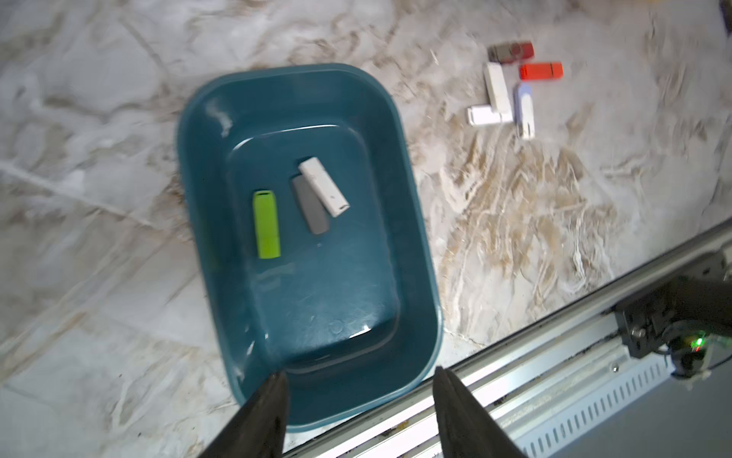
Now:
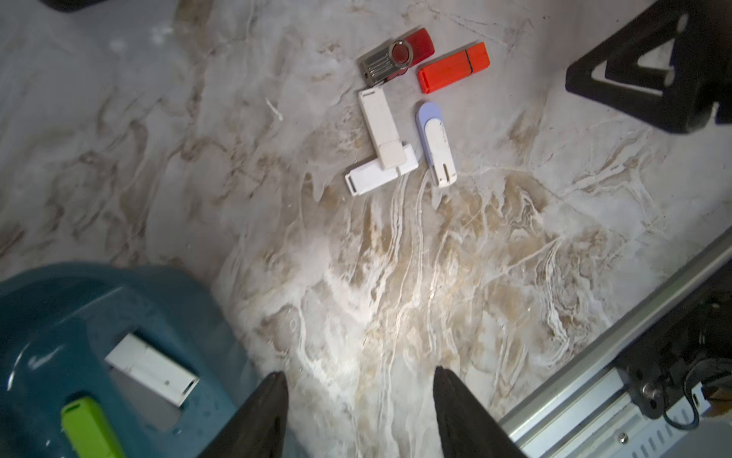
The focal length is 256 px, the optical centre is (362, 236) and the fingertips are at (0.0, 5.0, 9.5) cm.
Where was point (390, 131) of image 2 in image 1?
[503, 89]
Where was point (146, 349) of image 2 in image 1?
[323, 172]
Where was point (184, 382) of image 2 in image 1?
[341, 202]
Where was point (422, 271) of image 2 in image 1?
[500, 191]
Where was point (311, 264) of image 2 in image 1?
[433, 159]
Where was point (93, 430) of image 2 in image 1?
[272, 214]
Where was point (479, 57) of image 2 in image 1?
[557, 71]
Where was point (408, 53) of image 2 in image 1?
[519, 52]
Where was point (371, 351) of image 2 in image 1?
[457, 235]
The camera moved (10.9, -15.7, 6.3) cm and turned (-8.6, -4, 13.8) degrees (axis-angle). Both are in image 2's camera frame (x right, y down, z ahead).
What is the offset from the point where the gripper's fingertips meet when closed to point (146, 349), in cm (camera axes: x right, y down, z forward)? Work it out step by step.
Match in image 1: (323, 172)
Lens distortion: small
Without the rotation = (323, 172) rotated by (8.6, 4, -13.8) degrees = (320, 140)
Parallax in y = 140 - 349 = -209 px
Pixels from centre = 140 - 236 = -96 px
Depth = (focal length * move down - pixels from centre * move ahead) / parallax = (256 * (-15.7) - (-96) * 6.3) / (-209) = (-4019.2 - (-604.8)) / (-209) = -3414.4 / (-209) = 16.3 cm
Right of the camera: about -13.7 cm
Down from the camera: about 6.7 cm
From the fingertips = (right, down, depth) - fingertips = (-13.7, 6.7, 16.3) - (0.0, 5.0, 9.5) = (-13.7, 1.7, 6.8) cm
Between the fingers? no
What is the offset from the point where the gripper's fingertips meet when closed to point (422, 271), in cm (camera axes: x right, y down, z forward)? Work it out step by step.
Match in image 1: (500, 191)
Lens distortion: small
Without the rotation = (500, 191) rotated by (8.6, 4, -13.8) degrees = (510, 110)
Parallax in y = 110 - 271 = -161 px
Pixels from centre = 110 - 236 = -126 px
Depth = (focal length * move down - pixels from centre * move ahead) / parallax = (256 * (-15.7) - (-126) * 6.3) / (-161) = (-4019.2 - (-793.8)) / (-161) = -3225.4 / (-161) = 20.0 cm
Right of the camera = (x - centre x) * depth / focal length = (422 - 362) * 20.0 / 256 = 4.7 cm
Down from the camera = (y - centre y) * depth / focal length = (271 - 236) * 20.0 / 256 = 2.7 cm
From the fingertips = (right, down, depth) - fingertips = (4.7, 2.7, 20.0) - (0.0, 5.0, 9.5) = (4.7, -2.3, 10.5) cm
Between the fingers? no
